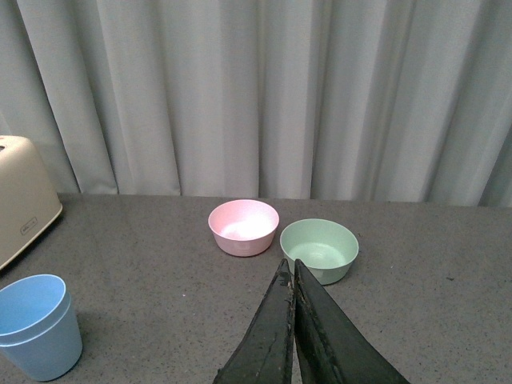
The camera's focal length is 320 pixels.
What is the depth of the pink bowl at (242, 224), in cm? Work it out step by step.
Actual size ≈ 11.4 cm
Opposite edges: (210, 228), (276, 228)
Apparent size = 276 - 210 = 66 px
Depth = focal length * actual size / apparent size = 320 * 11.4 / 66 = 55.3 cm
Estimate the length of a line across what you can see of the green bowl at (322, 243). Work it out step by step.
Actual size ≈ 11.6 cm
Opposite edges: (281, 232), (351, 263)
Apparent size = sqrt((351 - 281)^2 + (263 - 232)^2) = 77 px
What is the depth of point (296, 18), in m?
0.520
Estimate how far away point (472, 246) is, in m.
0.553
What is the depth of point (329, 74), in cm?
60.1
